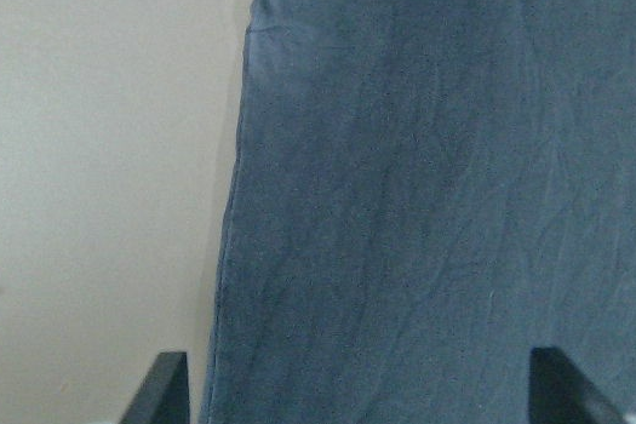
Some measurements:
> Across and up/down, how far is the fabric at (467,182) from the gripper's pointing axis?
The gripper should go 6.6 centimeters to the right and 2.8 centimeters up.
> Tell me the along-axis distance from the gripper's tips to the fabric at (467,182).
Approximately 13.5 centimeters.
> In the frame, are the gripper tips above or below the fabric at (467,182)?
The gripper tips appear below the fabric at (467,182) in the frame.
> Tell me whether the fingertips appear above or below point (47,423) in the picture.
The fingertips appear above point (47,423) in the picture.
